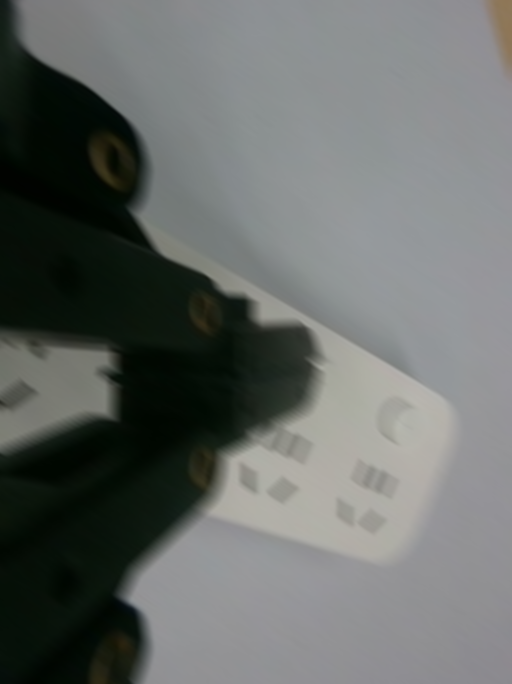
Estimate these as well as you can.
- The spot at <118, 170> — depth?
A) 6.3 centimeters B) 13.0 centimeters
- A) 6.3 centimeters
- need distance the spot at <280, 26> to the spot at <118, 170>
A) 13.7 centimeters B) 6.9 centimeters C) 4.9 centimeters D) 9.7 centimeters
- A) 13.7 centimeters
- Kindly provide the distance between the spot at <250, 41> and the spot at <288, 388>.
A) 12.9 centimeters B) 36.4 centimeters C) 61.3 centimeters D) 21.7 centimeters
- A) 12.9 centimeters
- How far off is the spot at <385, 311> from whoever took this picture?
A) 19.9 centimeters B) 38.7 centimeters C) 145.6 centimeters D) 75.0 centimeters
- A) 19.9 centimeters
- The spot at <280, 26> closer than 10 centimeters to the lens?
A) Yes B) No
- B) No
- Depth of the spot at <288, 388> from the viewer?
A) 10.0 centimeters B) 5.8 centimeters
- A) 10.0 centimeters
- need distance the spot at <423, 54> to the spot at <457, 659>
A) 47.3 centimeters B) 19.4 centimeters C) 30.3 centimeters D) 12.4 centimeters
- C) 30.3 centimeters
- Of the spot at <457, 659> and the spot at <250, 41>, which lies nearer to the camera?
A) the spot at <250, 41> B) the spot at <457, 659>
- A) the spot at <250, 41>
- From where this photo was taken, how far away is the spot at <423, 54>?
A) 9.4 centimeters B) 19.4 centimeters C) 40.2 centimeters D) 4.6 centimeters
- B) 19.4 centimeters
